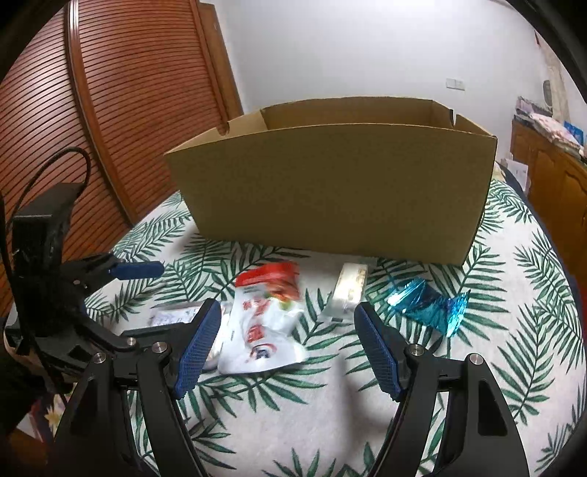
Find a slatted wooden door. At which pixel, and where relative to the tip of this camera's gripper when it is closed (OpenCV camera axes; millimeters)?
(128, 91), offset (-602, -610, 415)

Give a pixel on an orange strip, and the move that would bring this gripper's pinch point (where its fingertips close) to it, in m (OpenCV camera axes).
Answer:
(172, 315), offset (-0.115, 0.034, 0.065)

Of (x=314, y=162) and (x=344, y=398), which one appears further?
(x=314, y=162)

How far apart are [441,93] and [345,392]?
81.88 inches

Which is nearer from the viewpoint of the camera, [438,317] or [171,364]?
[171,364]

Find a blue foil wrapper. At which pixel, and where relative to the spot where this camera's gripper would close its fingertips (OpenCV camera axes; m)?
[429,304], offset (0.100, 0.007, 0.004)

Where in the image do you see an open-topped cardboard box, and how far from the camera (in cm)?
[338, 198], 17.3 cm

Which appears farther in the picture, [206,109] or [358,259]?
[206,109]

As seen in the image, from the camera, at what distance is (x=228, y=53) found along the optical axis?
62.01 inches

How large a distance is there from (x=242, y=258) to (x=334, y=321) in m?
0.124

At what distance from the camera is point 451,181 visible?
0.124m

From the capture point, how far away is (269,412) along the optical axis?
11.7cm

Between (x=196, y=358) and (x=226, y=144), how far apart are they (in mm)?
160

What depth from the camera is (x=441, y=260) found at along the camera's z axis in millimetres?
171

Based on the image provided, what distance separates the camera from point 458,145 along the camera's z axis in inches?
4.16

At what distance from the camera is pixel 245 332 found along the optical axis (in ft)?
0.515

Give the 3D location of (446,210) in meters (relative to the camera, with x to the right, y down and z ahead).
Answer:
(0.121, -0.025, 0.140)

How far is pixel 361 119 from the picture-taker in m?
0.313

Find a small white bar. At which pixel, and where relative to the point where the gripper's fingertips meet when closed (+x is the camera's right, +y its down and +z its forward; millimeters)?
[349,289], offset (46, -1, 37)

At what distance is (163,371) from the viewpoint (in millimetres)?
63

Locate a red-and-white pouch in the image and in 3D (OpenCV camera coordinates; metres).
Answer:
(267,323), at (-0.014, 0.057, 0.153)

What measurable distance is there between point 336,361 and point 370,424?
5.3cm

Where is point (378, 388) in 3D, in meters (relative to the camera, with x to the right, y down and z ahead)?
(0.059, 0.093, 0.115)
